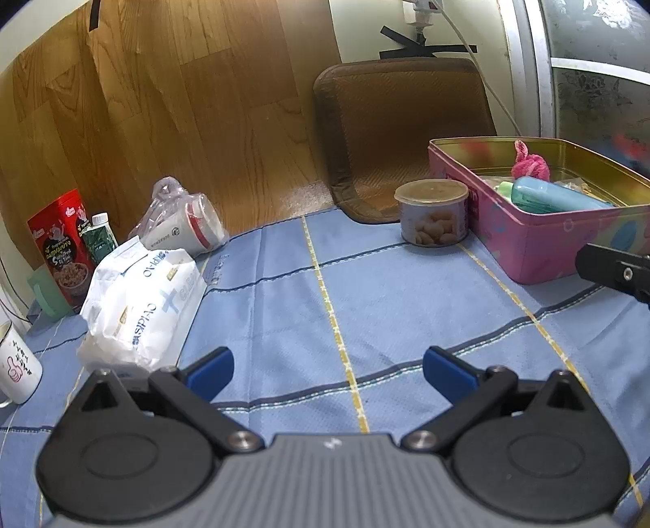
From the viewpoint of this photo, the point at (245, 385) is 214 mm away.
From where the picture was taken, the point at (144, 51) is about 321 mm away.
The distance from the camera to the point at (216, 224) exceeds that to the point at (465, 260) by 153 mm.
With the point at (466, 224) set to zero depth, the point at (494, 56) sits at 145 mm.
distance from the point at (382, 172) to the point at (245, 385) is roughly 423 mm
A straight line from the point at (144, 51) to the point at (216, 224) would be 344 mm long.
